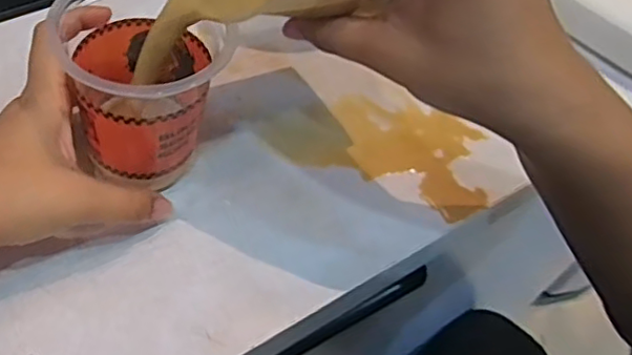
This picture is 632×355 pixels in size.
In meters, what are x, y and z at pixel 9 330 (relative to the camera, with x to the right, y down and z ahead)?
(-0.149, 0.076, 0.292)

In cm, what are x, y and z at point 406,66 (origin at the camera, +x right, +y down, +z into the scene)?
(3.7, -4.9, 29.0)

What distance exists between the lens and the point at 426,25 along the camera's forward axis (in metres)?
0.274

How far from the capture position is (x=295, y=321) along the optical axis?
1.100 ft

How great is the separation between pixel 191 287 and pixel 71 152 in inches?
3.67

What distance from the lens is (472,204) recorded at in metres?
0.402

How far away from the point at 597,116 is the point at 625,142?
0.022 metres

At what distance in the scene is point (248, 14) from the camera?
265mm

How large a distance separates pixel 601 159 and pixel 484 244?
1.761 ft

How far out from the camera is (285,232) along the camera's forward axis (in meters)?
0.363

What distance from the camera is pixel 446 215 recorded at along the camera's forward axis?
15.64 inches

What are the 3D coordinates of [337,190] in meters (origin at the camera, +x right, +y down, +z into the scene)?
(0.009, 0.007, 0.386)

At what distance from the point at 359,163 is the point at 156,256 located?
0.466 feet

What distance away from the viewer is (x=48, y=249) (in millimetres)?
322

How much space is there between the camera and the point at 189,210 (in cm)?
35.5

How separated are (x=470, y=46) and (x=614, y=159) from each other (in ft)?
0.272

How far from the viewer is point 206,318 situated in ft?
1.053

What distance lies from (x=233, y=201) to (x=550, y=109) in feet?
0.551
